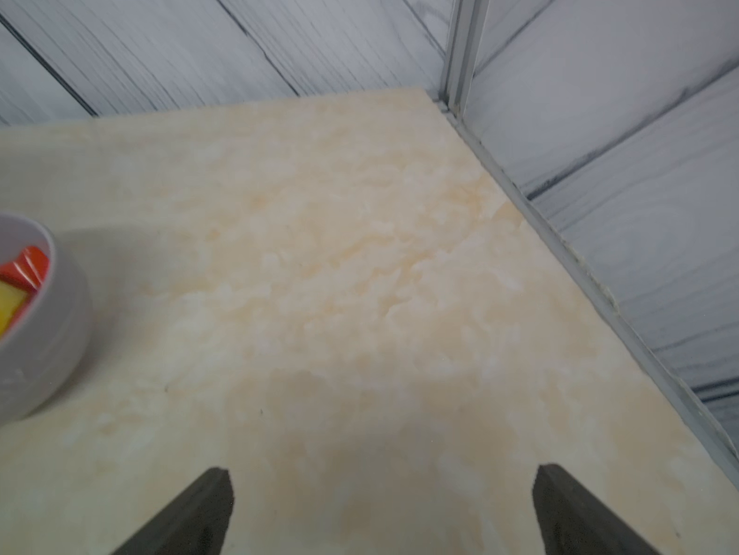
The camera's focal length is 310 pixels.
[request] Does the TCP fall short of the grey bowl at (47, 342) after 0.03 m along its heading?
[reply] yes
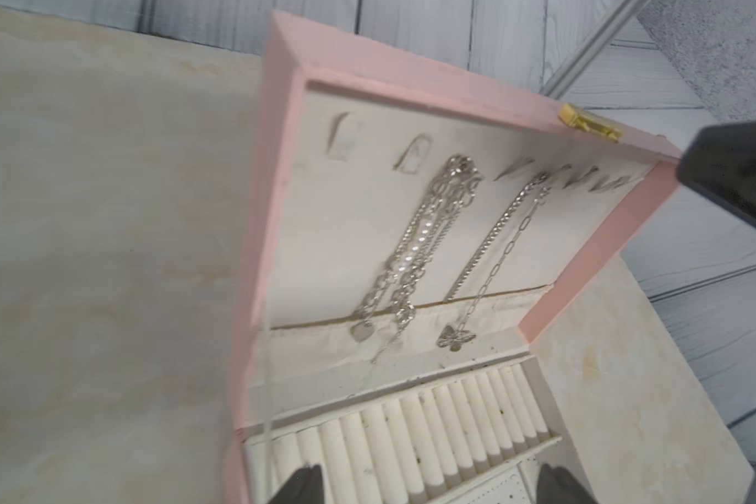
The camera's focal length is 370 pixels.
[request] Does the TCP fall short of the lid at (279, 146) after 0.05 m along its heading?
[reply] no
